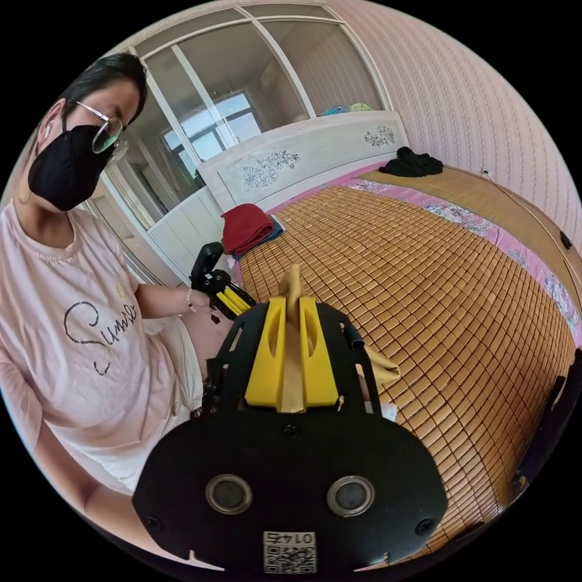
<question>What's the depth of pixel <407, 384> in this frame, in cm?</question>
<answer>Maybe 23.1 centimeters.</answer>
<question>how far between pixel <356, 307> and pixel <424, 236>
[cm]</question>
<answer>About 35.9 centimeters.</answer>
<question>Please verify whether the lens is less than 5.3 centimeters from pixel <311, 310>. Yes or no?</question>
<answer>no</answer>
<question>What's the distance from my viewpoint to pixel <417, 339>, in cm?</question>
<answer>Somewhere near 27.2 centimeters.</answer>
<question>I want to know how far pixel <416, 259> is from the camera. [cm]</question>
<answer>Somewhere near 38.7 centimeters.</answer>
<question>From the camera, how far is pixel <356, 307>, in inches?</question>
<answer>14.6 inches from the camera.</answer>
